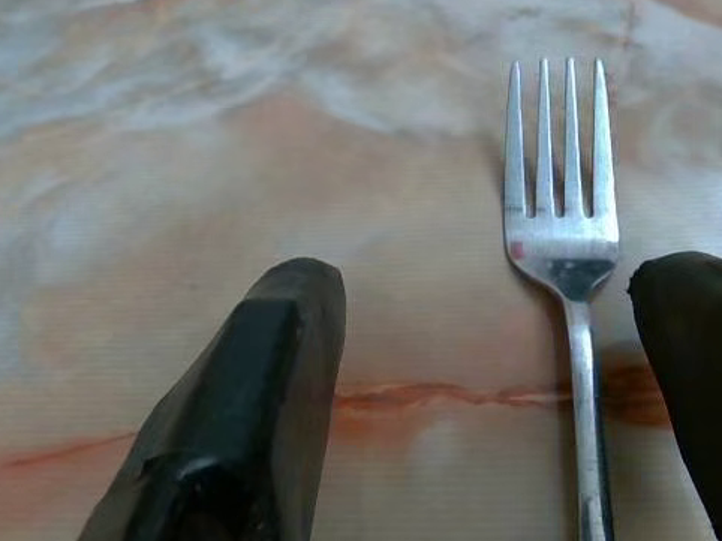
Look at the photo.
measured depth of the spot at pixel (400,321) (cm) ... 12
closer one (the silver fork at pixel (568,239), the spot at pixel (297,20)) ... silver fork at pixel (568,239)
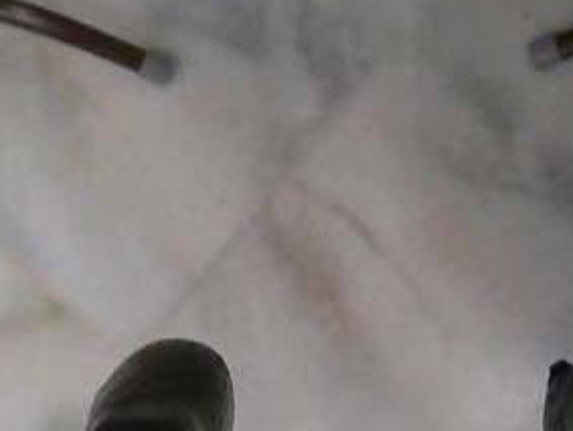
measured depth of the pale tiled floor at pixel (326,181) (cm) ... 70
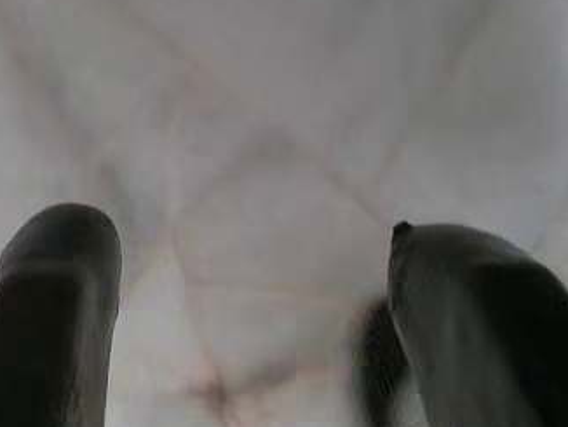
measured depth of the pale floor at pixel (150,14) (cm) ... 66
